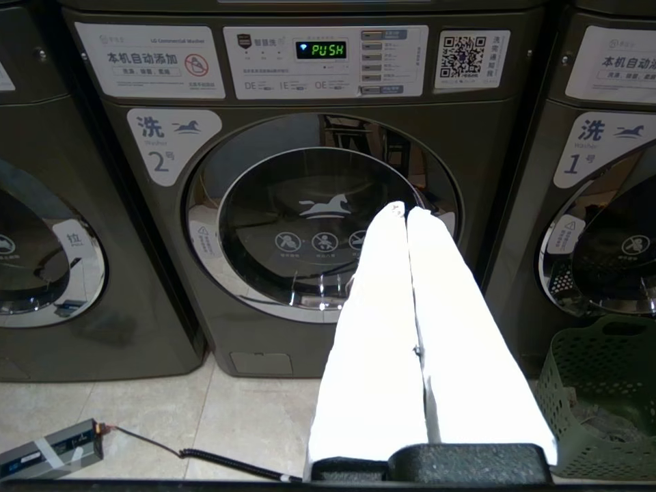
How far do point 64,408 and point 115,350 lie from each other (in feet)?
0.853

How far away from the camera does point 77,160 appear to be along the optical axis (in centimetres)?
80.2

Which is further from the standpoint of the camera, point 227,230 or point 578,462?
point 578,462

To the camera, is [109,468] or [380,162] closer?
[380,162]

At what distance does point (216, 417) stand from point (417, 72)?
1.017m

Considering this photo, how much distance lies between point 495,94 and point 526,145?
0.135 meters

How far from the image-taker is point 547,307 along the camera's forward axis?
1.003m

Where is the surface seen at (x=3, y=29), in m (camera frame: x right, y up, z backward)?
(-0.437, 0.292, -0.648)

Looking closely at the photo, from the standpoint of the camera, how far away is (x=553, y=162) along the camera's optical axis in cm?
73.9

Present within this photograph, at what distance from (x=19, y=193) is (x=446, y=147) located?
0.752 m

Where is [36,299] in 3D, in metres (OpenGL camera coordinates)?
(-0.649, -0.120, -1.058)

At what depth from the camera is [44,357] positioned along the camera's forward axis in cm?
123.2

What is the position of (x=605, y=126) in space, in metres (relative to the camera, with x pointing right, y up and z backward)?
(0.434, 0.188, -0.672)

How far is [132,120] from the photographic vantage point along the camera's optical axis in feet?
2.369

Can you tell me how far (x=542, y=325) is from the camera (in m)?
1.052

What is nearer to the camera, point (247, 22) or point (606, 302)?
point (247, 22)

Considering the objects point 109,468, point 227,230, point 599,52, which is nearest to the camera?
point 599,52

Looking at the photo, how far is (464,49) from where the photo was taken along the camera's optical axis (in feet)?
2.049

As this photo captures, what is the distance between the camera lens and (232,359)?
48.31 inches

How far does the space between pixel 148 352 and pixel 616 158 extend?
3.799ft

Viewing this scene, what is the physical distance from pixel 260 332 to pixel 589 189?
78.9 cm

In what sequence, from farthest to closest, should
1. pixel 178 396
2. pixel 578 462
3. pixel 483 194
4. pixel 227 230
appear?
pixel 178 396
pixel 578 462
pixel 227 230
pixel 483 194

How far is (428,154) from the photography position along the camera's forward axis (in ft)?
2.473
